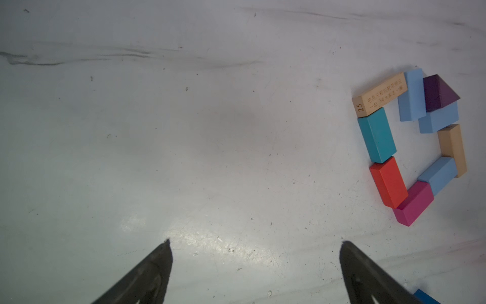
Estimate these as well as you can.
Prompt: How much length does the teal brick at (373, 124) have?
Response: My estimate is 2.3 in.

Prompt: How wide is the tan block at (368, 102) from the gripper's point of view?
Response: 1.0 in

Prompt: How far does the camera sit from the pink brick at (409, 210)?
Response: Around 9.2 in.

